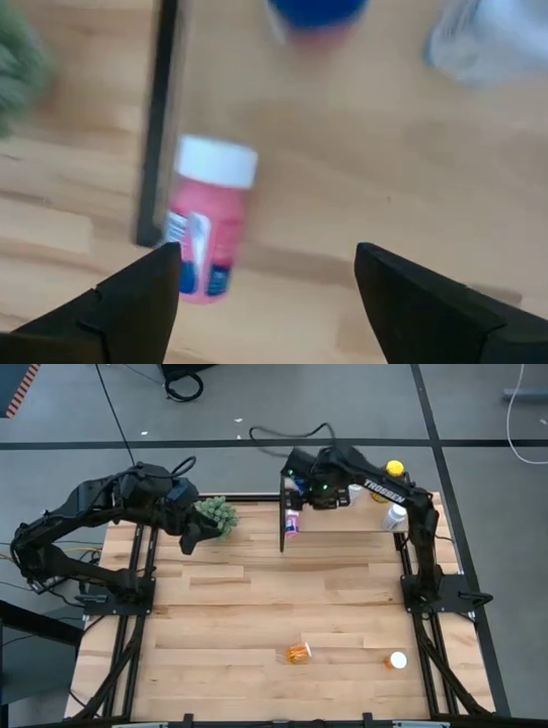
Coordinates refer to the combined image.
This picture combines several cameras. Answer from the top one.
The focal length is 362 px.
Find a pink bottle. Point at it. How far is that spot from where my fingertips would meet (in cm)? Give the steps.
Where the fingertips would meet: pixel (272, 255), depth ≈ 10.9 cm
Pink bottle: pixel (206, 219), depth ≈ 16.7 cm
Forward = object depth - fingertip depth = 16.7 - 10.9 = 5.8 cm
Right of the fingertips ≈ -2.5 cm
Down from the fingertips ≈ -0.7 cm
Straight-line distance = sqrt(forward^2 + right^2 + down^2) = sqrt(5.8^2 + (-2.5)^2 + (-0.7)^2) = 6.4 cm
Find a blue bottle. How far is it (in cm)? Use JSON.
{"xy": [318, 9], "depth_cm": 11.8}
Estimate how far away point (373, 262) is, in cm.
9.4
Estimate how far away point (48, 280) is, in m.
0.41
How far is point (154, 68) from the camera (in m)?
0.17
